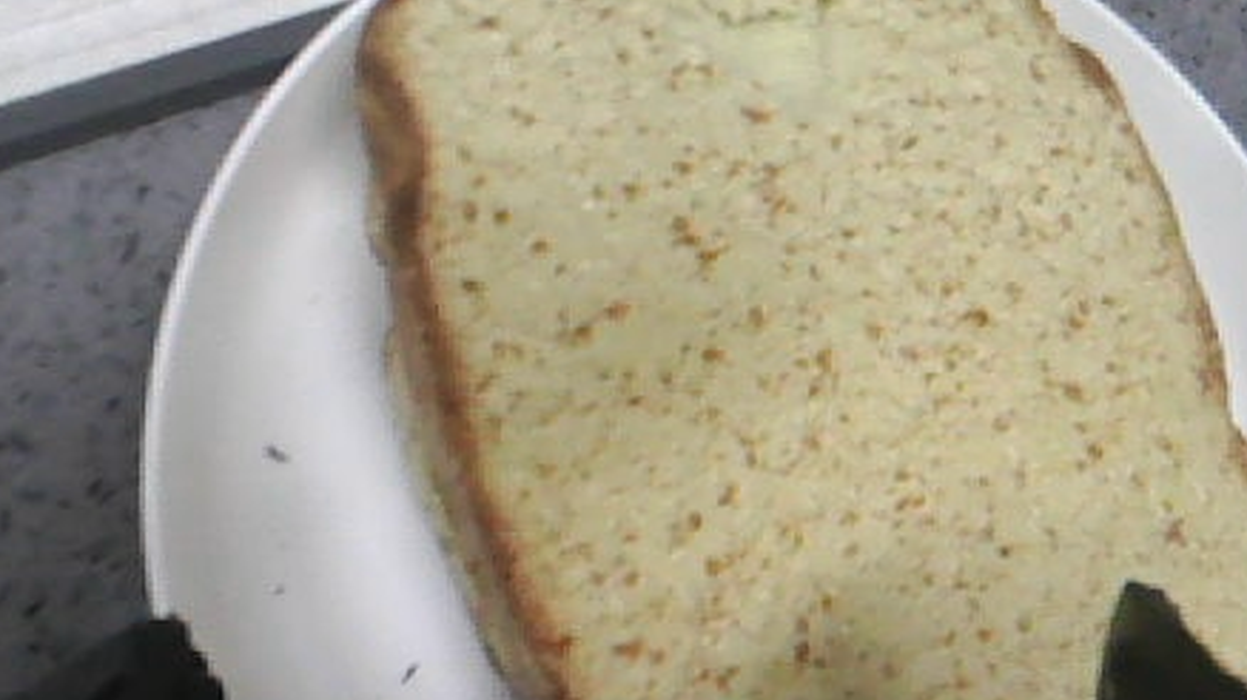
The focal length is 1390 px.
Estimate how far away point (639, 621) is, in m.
0.16
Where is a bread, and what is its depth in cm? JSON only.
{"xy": [804, 357], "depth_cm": 17.5}
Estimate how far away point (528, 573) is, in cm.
16.1
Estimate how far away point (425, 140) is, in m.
0.17
